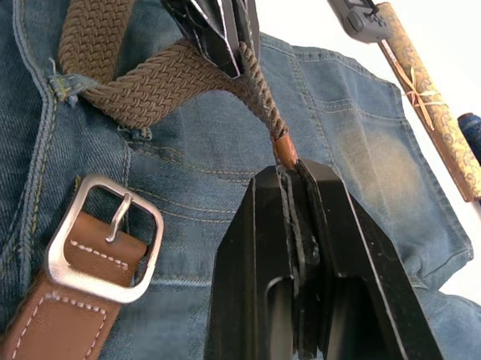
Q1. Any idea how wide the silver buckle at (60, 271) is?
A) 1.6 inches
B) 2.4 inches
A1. A

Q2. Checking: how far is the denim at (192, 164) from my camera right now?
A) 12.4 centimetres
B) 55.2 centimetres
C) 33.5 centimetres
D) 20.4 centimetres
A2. D

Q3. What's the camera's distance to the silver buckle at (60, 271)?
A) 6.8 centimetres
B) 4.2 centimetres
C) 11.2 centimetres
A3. C

